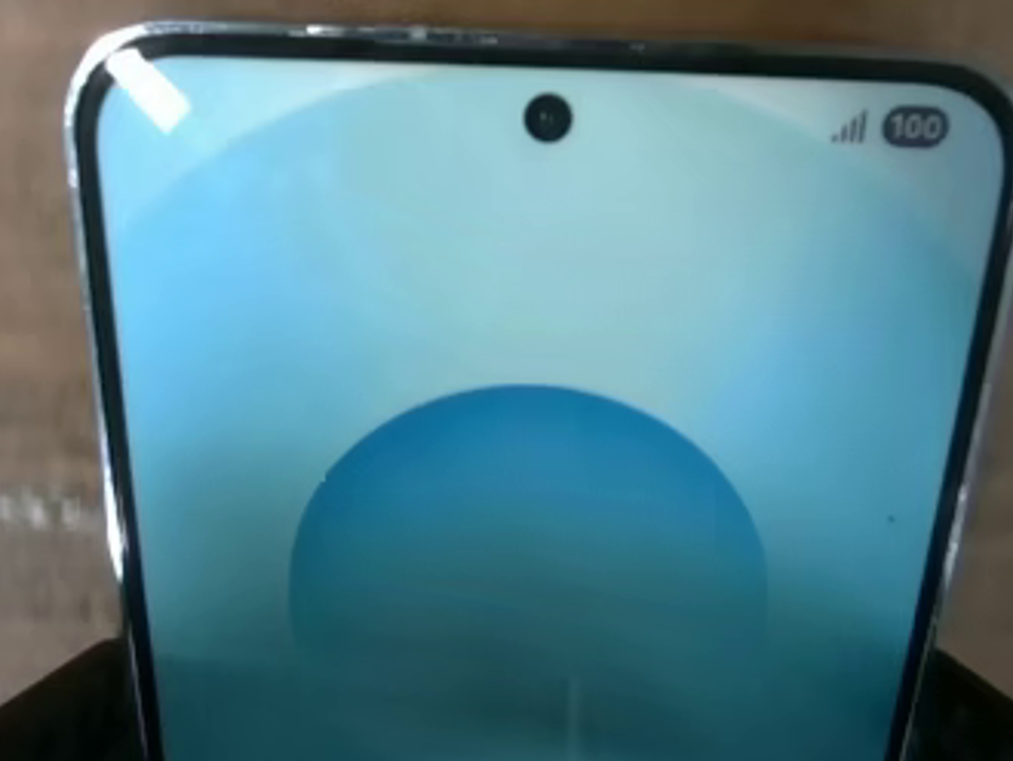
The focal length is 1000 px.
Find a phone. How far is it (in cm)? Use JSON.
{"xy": [544, 299], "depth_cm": 7.4}
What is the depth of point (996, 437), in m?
0.091
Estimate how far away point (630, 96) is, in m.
0.070
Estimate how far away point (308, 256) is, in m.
0.073
